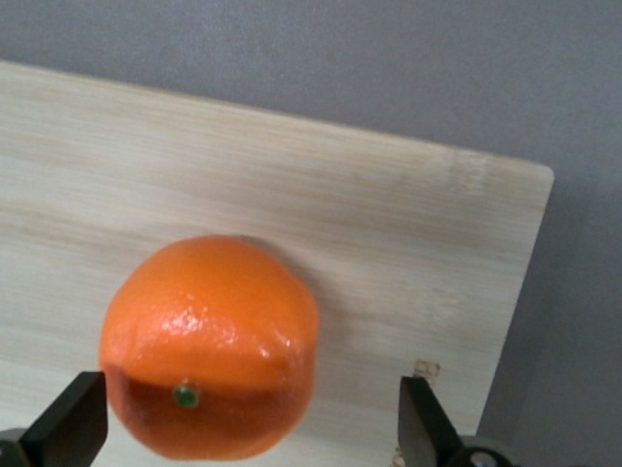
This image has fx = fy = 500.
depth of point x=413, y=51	189 millimetres
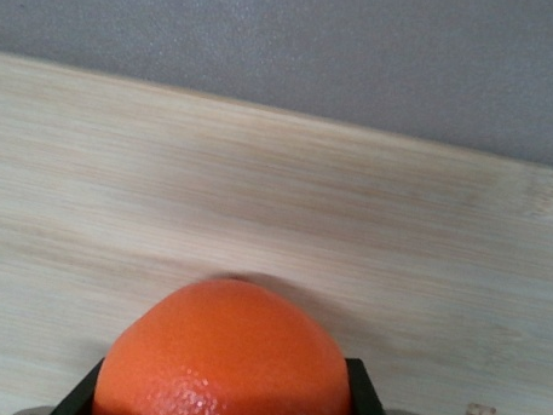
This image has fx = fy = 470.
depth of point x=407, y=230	154 millimetres
